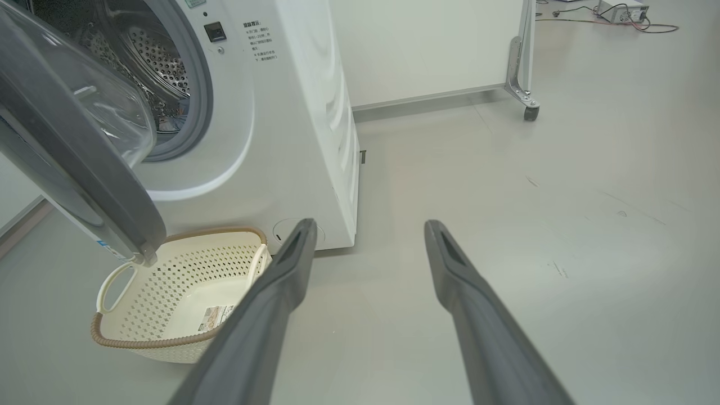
Input: How far is point x=500, y=222 from me, looking through this camera? Measure in centimetres. Tell me briefly.
Output: Looking through the camera, point x=500, y=222 is about 65.6 cm away.
Input: Kindly provide the distance between point x=125, y=208 and point x=628, y=187. Measure in centimetres. Tell me briefly.
Output: Taking depth into account, point x=125, y=208 and point x=628, y=187 are 97.1 cm apart.
Input: between point x=649, y=69 and point x=580, y=337 which is further from camera
Tell me briefly.
Output: Comparing how far point x=649, y=69 and point x=580, y=337 are from the camera, the farther is point x=649, y=69.
Input: For this image, determine the depth of point x=628, y=187. Measure in centimetres. Tell me briefly.
Output: Point x=628, y=187 is at a depth of 65.7 cm.
Input: Depth of point x=210, y=201 from the viewer? Measure in centimetres. Tell me briefly.
Output: The z-distance from the camera to point x=210, y=201 is 53.5 cm.
